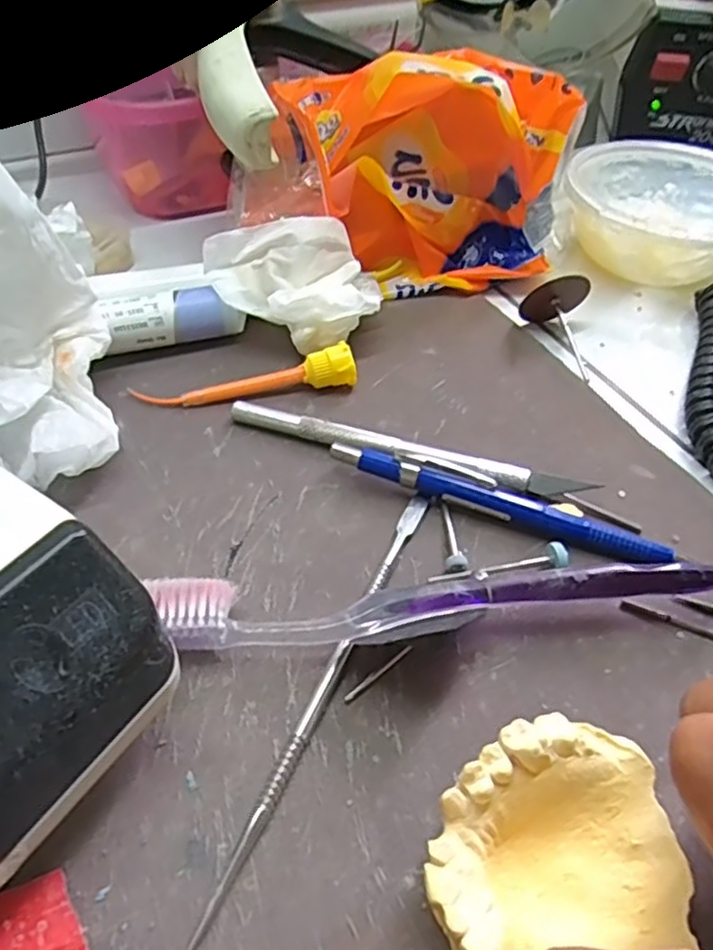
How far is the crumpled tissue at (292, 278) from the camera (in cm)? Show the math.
Opposite edges: (211, 285), (378, 285)
Physical size parallel to the image plane ≈ 7.3 cm
Size in pixels = 378 − 211 = 167 px
Focal length ≈ 690 px
Distance = focal length × physical size ÷ size in pixels = 690 × 7.3 ÷ 167 = 30.2 cm
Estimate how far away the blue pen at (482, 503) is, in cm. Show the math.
Opposite edges: (330, 449), (672, 562)
Physical size parallel to the image plane ≈ 12.7 cm
Size in pixels = √((672 − 330)² + (562 − 449)²) = 360 px
Distance = focal length × physical size ÷ size in pixels = 690 × 12.7 ÷ 360 = 24.3 cm
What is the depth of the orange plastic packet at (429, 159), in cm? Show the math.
Opposite edges: (232, 172), (557, 172)
Physical size parallel to the image plane ≈ 15.1 cm
Size in pixels = 557 − 232 = 325 px
Distance = focal length × physical size ÷ size in pixels = 690 × 15.1 ÷ 325 = 32.1 cm
